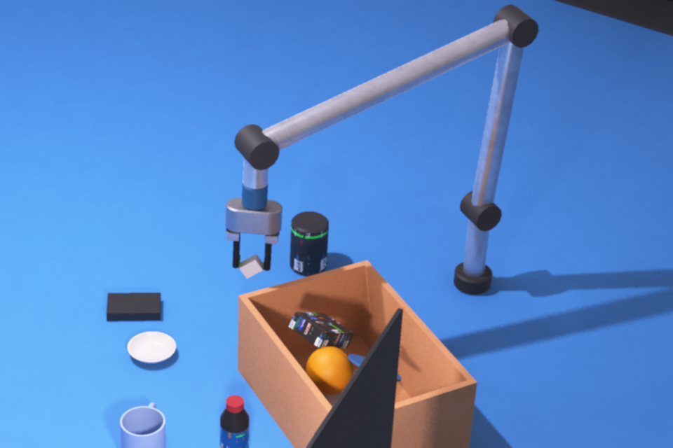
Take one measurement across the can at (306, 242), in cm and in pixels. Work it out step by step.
True span ≈ 7.3 cm
Edges: (290, 242), (327, 244)
Apparent span = √((327 − 290)² + (244 − 242)²) = 37 px
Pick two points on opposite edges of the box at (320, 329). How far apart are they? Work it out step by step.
True span ≈ 11.4 cm
Edges: (295, 312), (347, 347)
Apparent span = √((347 − 295)² + (347 − 312)²) = 63 px
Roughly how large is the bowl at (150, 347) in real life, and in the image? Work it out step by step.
True span ≈ 8.7 cm
Edges: (127, 347), (175, 347)
Apparent span = 175 − 127 = 48 px
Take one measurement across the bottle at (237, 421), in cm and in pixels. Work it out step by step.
True span ≈ 4.8 cm
Edges: (220, 421), (249, 421)
Apparent span = 249 − 220 = 29 px
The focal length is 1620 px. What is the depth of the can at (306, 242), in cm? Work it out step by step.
Depth = focal length × true span ÷ apparent span = 1620 × 7.3 ÷ 37 = 319.6 cm
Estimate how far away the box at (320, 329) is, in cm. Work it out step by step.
Depth = focal length × true span ÷ apparent span = 1620 × 11.4 ÷ 63 = 293.1 cm
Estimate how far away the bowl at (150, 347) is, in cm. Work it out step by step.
Depth = focal length × true span ÷ apparent span = 1620 × 8.7 ÷ 48 = 293.6 cm
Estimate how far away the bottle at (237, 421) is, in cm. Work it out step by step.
Depth = focal length × true span ÷ apparent span = 1620 × 4.8 ÷ 29 = 268.1 cm
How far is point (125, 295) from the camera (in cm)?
308.9
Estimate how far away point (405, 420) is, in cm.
265.5
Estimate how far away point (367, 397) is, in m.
2.354
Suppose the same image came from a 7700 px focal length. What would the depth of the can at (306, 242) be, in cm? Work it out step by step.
Depth = focal length × true span ÷ apparent span = 7700 × 7.3 ÷ 37 = 1519.2 cm
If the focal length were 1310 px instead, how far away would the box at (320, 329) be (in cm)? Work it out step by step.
Depth = focal length × true span ÷ apparent span = 1310 × 11.4 ÷ 63 = 237.0 cm
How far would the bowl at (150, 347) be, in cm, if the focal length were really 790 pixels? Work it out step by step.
Depth = focal length × true span ÷ apparent span = 790 × 8.7 ÷ 48 = 143.2 cm
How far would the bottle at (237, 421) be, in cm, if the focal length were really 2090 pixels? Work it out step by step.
Depth = focal length × true span ÷ apparent span = 2090 × 4.8 ÷ 29 = 345.9 cm
